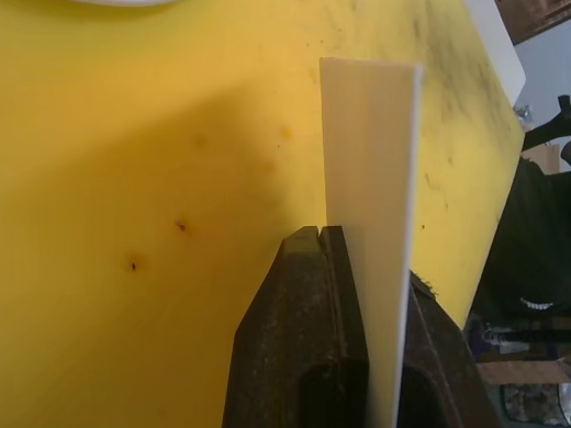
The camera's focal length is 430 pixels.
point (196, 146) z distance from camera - 10.9cm
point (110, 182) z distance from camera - 9.0cm
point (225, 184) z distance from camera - 11.3cm
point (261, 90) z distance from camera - 13.4cm
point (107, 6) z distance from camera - 10.1cm
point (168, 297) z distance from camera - 9.3cm
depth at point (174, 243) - 9.7cm
